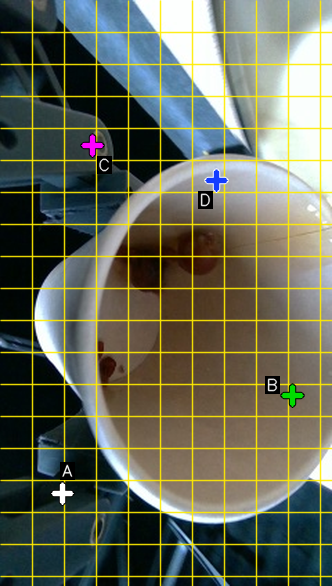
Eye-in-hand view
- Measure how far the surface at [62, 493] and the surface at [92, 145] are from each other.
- 82mm.
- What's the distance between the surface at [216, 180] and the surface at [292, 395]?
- 62mm.
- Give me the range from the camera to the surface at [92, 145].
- 68mm.
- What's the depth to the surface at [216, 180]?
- 64mm.
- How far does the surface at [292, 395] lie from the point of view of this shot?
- 84mm.
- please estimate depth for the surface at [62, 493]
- 71mm.
